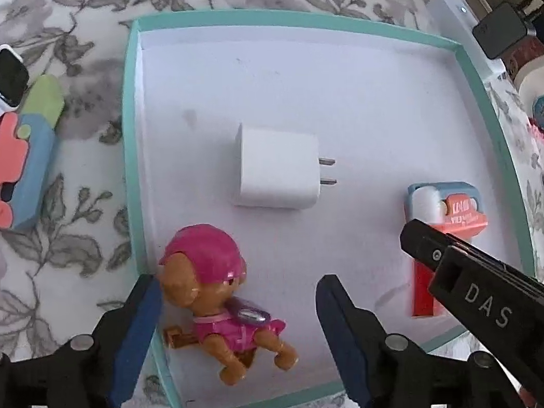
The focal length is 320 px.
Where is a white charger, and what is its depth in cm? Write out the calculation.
Position in the image: (274, 168)
Endpoints: (283, 208), (287, 132)
Size in pixels = √((287 − 283)² + (208 − 132)²) = 76 px
Actual size ≈ 4.0 cm
Distance = focal length × actual size / size in pixels = 320 × 4.0 / 76 = 16.8 cm
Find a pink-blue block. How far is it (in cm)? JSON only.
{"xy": [17, 176], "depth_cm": 14.7}
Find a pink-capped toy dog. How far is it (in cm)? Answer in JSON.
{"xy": [222, 300], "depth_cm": 14.0}
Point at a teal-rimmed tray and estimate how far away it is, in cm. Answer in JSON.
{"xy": [134, 134], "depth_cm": 15.8}
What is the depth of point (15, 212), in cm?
14.3
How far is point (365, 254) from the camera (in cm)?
18.5
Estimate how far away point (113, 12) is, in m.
0.20
